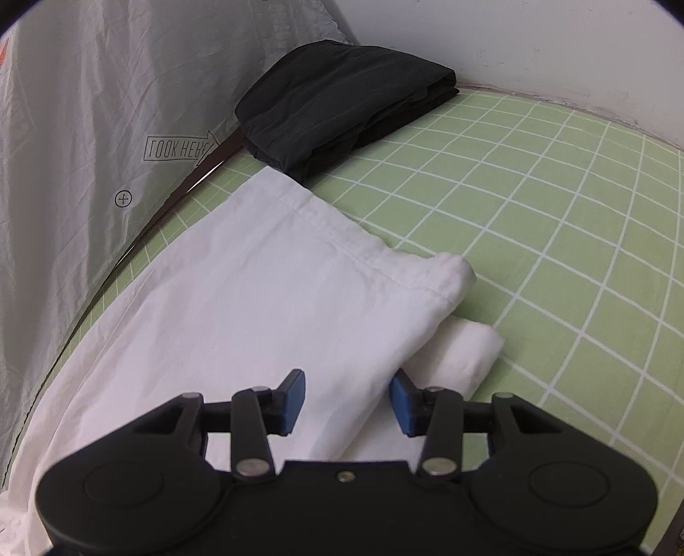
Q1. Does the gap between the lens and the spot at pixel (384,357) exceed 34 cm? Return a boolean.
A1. False

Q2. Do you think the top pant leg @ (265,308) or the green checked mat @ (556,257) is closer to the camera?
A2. The green checked mat

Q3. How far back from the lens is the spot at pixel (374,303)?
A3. About 18.6 cm

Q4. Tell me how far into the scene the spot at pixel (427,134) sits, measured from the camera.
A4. About 31.0 cm

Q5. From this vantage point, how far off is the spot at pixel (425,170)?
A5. About 27.1 cm

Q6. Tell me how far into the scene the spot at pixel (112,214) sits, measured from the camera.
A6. About 38.9 cm

